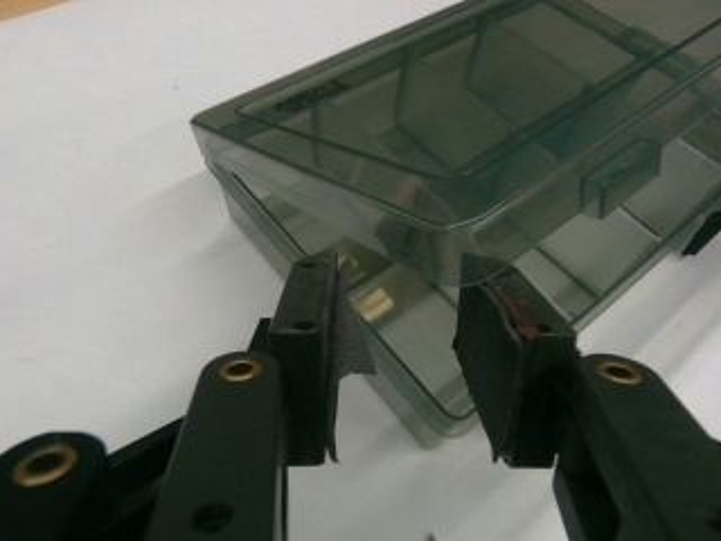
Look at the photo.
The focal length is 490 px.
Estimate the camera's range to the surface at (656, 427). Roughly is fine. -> 0.06m
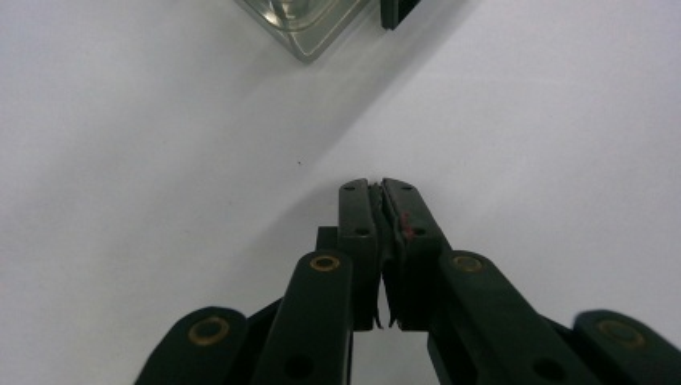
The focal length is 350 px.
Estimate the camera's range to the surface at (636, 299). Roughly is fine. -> 0.11m
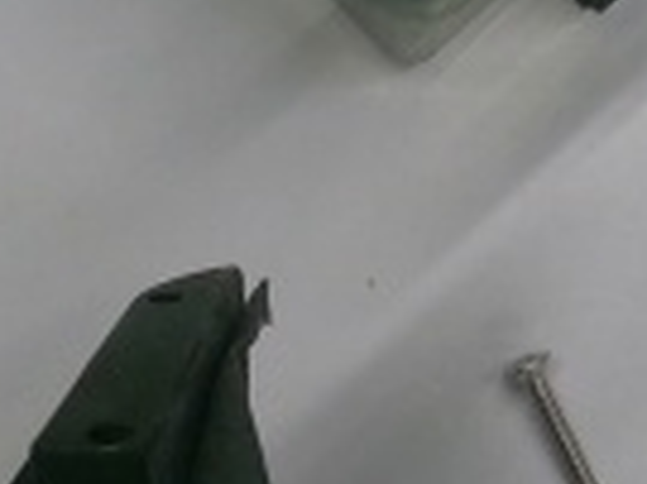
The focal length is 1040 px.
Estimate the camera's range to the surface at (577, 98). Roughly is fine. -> 0.14m
